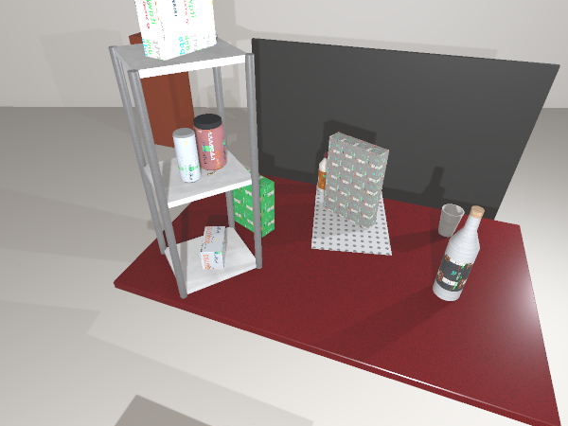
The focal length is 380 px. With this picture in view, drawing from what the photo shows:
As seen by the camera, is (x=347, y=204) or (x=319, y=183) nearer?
(x=347, y=204)

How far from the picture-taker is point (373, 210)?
1.319 meters

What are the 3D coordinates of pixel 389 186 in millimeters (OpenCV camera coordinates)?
(524, -129, 1884)

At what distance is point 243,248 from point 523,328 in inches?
32.67

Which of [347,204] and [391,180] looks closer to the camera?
[347,204]

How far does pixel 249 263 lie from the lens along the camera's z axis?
46.93 inches

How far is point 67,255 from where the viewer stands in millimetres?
2385

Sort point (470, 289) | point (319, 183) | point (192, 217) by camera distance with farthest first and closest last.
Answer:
1. point (319, 183)
2. point (192, 217)
3. point (470, 289)

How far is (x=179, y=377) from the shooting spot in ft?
5.708

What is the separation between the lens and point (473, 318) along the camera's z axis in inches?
41.35

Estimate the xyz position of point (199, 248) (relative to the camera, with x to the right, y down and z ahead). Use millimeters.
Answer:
(-281, 118, 1247)

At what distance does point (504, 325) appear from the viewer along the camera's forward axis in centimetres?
103.4

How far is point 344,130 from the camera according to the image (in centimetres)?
179.7

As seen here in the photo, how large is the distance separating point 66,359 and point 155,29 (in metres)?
1.701

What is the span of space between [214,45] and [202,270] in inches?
25.31

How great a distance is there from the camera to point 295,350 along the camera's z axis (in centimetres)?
185.7

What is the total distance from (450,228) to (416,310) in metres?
0.376

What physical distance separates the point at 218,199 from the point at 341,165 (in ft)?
1.682

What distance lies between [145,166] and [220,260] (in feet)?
1.153

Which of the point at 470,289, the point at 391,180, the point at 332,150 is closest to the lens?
the point at 470,289

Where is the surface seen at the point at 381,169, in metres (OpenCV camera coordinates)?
(0.317, -0.139, 1.228)

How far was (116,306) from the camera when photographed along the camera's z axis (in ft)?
6.772

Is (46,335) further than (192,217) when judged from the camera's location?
Yes
